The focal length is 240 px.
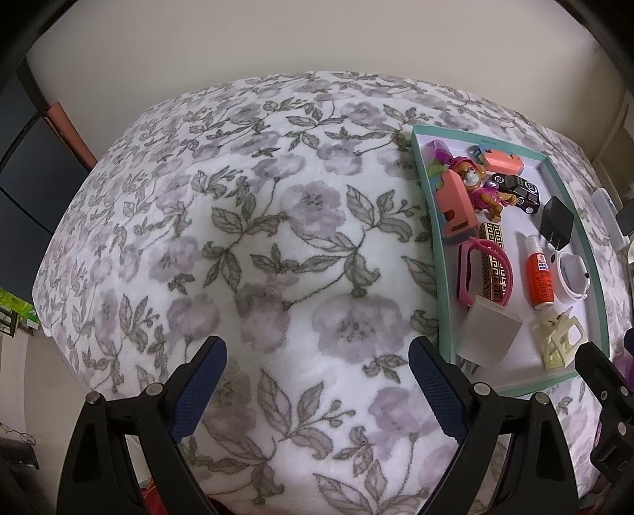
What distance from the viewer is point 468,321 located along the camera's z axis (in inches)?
5.58

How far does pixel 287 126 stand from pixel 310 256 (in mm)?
224

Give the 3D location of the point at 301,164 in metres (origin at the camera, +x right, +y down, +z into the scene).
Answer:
(-0.017, -0.128, 0.269)

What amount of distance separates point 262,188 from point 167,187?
0.165 metres

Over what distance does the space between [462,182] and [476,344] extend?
0.486 feet

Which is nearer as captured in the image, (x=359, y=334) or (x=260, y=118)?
(x=359, y=334)

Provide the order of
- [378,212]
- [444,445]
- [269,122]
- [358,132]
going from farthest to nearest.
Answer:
[269,122], [358,132], [378,212], [444,445]

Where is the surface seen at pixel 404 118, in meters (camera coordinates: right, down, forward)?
(0.130, -0.226, 0.290)

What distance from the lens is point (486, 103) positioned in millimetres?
304

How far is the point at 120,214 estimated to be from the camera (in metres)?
0.296

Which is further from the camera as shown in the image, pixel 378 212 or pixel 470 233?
pixel 378 212

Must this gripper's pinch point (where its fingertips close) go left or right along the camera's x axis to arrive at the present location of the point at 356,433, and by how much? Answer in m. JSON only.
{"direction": "right", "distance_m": 0.031}

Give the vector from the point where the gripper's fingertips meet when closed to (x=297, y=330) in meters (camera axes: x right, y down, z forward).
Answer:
(-0.015, 0.012, 0.062)

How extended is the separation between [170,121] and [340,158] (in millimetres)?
452

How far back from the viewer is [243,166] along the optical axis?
28.4 centimetres

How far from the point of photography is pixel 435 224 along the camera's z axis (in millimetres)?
184

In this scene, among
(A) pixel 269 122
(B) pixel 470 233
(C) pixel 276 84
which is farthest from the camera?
(C) pixel 276 84

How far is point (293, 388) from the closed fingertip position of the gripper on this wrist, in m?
0.072

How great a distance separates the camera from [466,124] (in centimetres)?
27.5

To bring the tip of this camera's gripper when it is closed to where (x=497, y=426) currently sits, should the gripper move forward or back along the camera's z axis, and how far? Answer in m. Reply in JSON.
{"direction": "back", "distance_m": 0.087}

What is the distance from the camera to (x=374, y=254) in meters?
0.210

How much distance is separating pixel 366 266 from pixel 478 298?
0.323 ft

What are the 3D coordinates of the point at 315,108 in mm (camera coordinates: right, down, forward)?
(-1, -259, 323)

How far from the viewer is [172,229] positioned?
257 mm

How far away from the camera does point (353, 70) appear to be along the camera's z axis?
1.247 feet

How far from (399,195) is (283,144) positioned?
168 millimetres

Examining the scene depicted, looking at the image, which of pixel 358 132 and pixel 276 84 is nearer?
pixel 358 132
